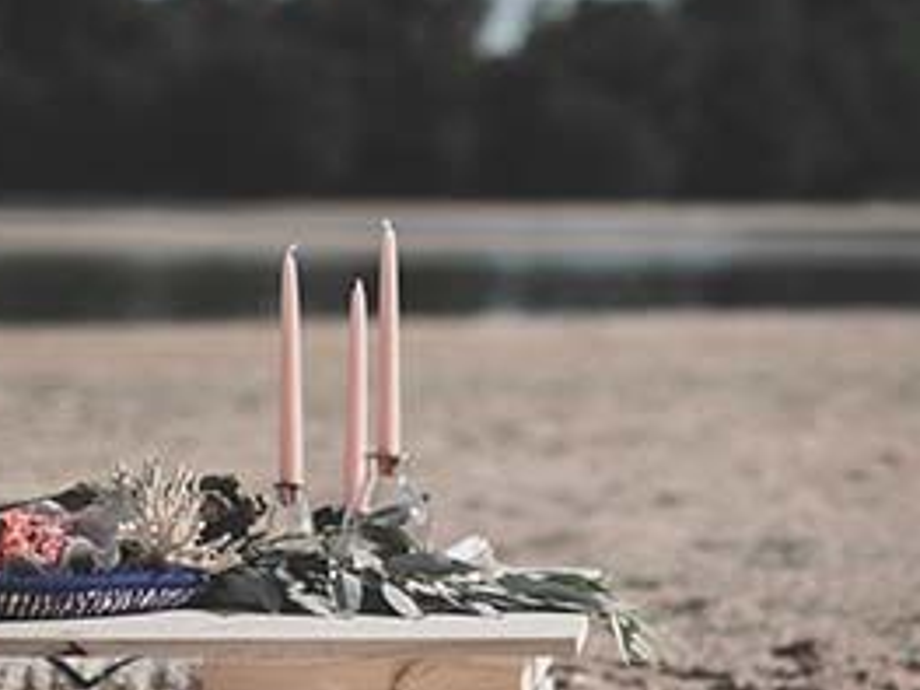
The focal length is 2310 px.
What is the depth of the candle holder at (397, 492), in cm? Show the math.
Opposite edges: (404, 452), (404, 538)
Physical size ~ 18.1 cm
Size in the image = 538 - 452 = 86 px
Distance from the camera = focal length * physical size / size in the image = 2310 * 18.1 / 86 = 486.2 cm
